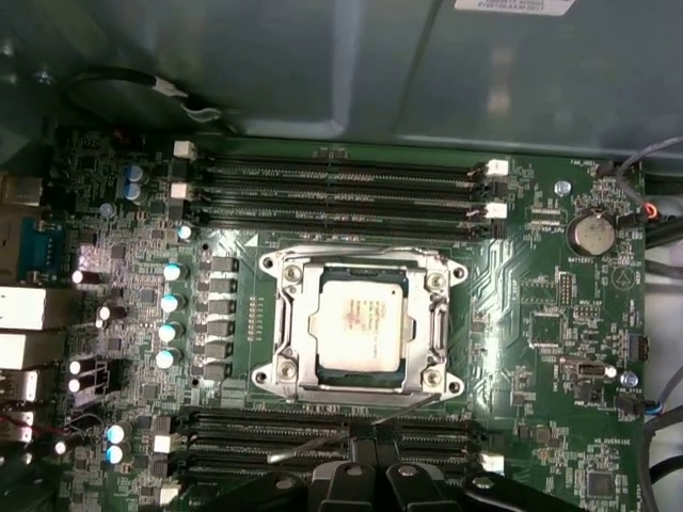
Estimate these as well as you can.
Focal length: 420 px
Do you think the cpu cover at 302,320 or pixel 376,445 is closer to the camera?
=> The nearer one is pixel 376,445.
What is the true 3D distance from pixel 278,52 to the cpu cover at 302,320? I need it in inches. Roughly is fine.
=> Around 5 inches.
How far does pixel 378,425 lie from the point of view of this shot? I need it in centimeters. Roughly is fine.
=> The depth is 20 centimeters.
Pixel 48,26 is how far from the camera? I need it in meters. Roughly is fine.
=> The camera is 0.13 meters from pixel 48,26.
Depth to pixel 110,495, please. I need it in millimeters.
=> That's 200 millimeters.
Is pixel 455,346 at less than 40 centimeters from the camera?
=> Yes
